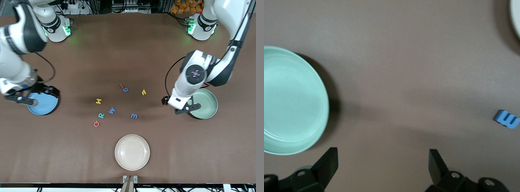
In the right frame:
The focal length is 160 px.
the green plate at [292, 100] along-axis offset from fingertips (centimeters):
13.7
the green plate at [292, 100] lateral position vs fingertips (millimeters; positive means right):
-185
